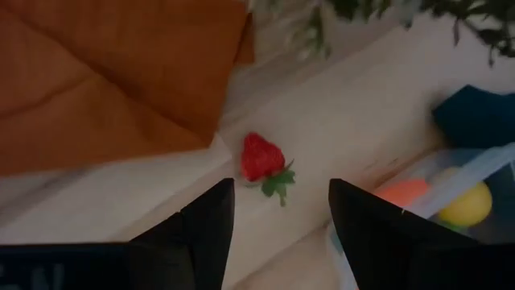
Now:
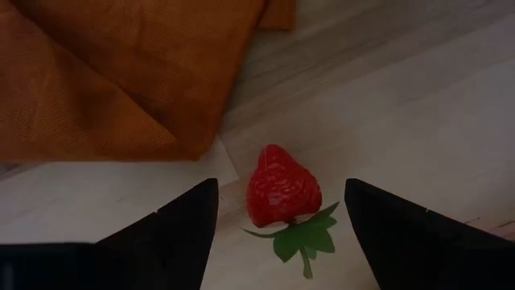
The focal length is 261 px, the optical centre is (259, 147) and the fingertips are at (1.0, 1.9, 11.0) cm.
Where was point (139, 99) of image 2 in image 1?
[167, 116]
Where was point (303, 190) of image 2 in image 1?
[274, 157]
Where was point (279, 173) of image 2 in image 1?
[259, 148]
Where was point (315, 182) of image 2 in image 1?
[279, 151]
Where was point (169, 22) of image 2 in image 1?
[180, 68]
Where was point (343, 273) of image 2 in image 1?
[304, 202]
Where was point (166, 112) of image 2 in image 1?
[185, 121]
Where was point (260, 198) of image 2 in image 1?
[250, 164]
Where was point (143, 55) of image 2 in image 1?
[167, 90]
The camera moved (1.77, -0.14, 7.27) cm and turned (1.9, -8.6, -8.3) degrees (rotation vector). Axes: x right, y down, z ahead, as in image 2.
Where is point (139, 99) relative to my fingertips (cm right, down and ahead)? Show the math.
Match in image 1: (167, 116)
Lens distortion: small
With the camera's turn undone = (167, 116) rotated by (-1.9, 8.6, 8.3) degrees = (214, 116)
Shift in x = 214 - 139 = 75 px
Pixels from centre = 214 - 259 = -45 px
Depth = (focal length * move right - pixels from centre * move ahead) / shift = (261 * 1.77 - (-45) * 7.27) / 75 = (461.97 - (-327.15)) / 75 = 789.12 / 75 = 10.5 cm
Right of the camera = (x - centre x) * depth / focal length = (139 - 259) * 10.5 / 261 = -4.8 cm
Down from the camera = (y - centre y) * depth / focal length = (99 - 147) * 10.5 / 261 = -1.9 cm
From the fingertips = (right, down, depth) - fingertips = (-4.8, -1.9, 10.5) - (1.0, 1.9, 11.0) = (-5.8, -3.8, -0.5) cm
Between the fingers? no
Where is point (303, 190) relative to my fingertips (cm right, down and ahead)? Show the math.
Match in image 1: (274, 157)
Lens distortion: small
With the camera's turn undone = (274, 157) rotated by (-1.9, 8.6, 8.3) degrees = (312, 171)
Shift in y = 171 - 190 = -19 px
Pixels from centre = 171 - 147 = 24 px
Depth = (focal length * move down - pixels from centre * move ahead) / shift = (261 * (-0.14) - 24 * 7.27) / (-19) = (-36.54 - 174.48) / (-19) = -211.02 / (-19) = 11.1 cm
Right of the camera = (x - centre x) * depth / focal length = (303 - 259) * 11.1 / 261 = 1.9 cm
Down from the camera = (y - centre y) * depth / focal length = (190 - 147) * 11.1 / 261 = 1.8 cm
From the fingertips = (right, down, depth) - fingertips = (1.9, 1.8, 11.1) - (1.0, 1.9, 11.0) = (0.9, -0.1, 0.1) cm
Between the fingers? yes
